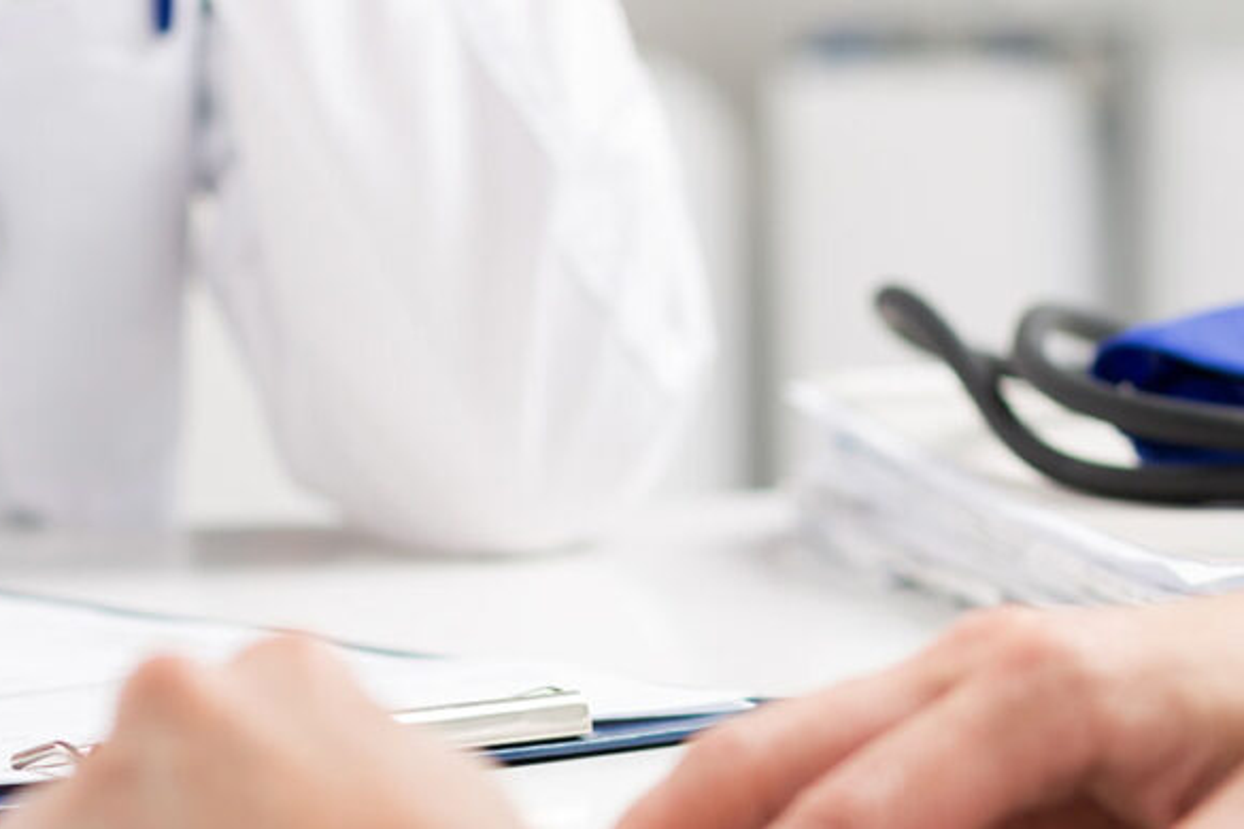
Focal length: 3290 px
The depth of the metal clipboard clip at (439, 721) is 62.1 centimeters.
